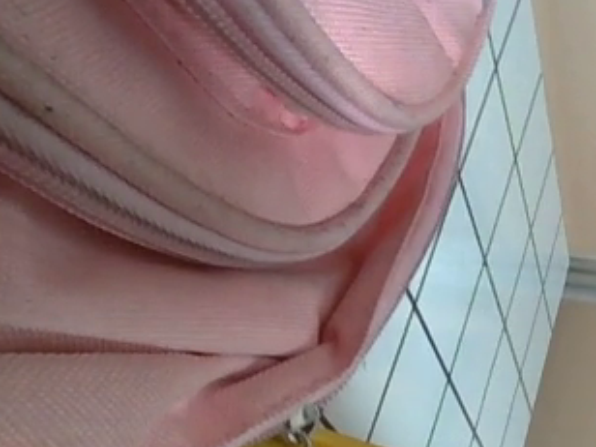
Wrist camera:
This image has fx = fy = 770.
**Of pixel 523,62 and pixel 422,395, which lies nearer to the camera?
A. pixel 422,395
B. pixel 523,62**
A.

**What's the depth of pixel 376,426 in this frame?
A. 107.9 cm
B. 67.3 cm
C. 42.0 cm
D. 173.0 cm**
C.

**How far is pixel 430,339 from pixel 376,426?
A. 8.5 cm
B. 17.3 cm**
A.

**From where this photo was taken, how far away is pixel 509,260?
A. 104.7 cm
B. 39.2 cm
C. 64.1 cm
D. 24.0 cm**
C.

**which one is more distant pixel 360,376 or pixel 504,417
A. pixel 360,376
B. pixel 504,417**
B.

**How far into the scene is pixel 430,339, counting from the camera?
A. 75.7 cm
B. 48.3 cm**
B.

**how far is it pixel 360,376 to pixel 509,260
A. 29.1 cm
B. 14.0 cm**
A.

